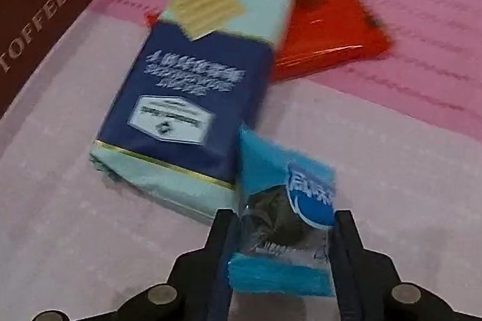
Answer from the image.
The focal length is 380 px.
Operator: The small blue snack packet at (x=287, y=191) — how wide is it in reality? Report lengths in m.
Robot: 0.028 m.
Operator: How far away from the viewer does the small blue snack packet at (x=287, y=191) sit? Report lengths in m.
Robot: 0.113 m.
